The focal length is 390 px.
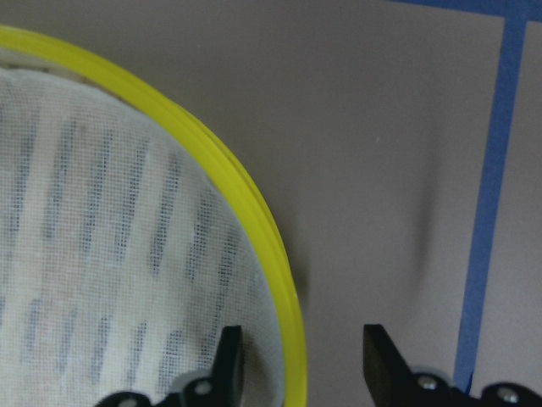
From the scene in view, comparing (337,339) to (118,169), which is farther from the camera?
(337,339)

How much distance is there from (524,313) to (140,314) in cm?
17.4

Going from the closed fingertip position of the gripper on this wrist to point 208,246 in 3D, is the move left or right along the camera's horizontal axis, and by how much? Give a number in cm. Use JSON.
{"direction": "left", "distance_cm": 3.8}

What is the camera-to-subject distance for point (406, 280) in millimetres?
180

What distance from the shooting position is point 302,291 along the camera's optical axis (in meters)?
0.179

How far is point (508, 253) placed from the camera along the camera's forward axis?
0.179 m

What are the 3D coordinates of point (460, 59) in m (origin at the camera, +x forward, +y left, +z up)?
(0.172, -0.081, 0.062)

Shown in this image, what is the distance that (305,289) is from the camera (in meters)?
0.179

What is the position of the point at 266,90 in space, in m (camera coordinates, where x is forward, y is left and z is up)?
(0.171, 0.004, 0.048)

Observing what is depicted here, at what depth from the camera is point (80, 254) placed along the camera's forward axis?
163 millimetres

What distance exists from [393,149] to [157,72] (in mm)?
109

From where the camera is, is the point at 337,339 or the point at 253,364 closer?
the point at 253,364

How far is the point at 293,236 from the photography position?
0.177 metres

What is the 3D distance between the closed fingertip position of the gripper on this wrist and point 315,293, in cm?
2.7

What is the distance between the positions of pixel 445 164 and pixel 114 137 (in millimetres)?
142

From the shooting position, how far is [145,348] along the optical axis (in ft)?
0.535

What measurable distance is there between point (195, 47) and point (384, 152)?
95mm

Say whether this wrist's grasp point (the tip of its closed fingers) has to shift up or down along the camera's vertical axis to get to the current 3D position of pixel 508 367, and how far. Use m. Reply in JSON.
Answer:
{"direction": "down", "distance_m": 0.019}

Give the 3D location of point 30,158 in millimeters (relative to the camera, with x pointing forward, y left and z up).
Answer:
(156, 98, 17)

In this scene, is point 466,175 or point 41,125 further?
point 466,175

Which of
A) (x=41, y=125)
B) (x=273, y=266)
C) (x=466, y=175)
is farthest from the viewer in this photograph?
(x=466, y=175)

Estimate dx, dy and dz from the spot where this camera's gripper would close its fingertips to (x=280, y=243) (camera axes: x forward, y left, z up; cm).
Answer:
(1.5, 0.9, 4.1)

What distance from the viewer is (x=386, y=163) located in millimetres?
175

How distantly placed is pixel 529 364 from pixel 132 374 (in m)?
0.182

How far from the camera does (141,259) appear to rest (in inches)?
6.40

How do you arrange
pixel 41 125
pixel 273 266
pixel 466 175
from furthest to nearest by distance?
pixel 466 175 > pixel 41 125 > pixel 273 266

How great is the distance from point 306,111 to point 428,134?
0.182ft
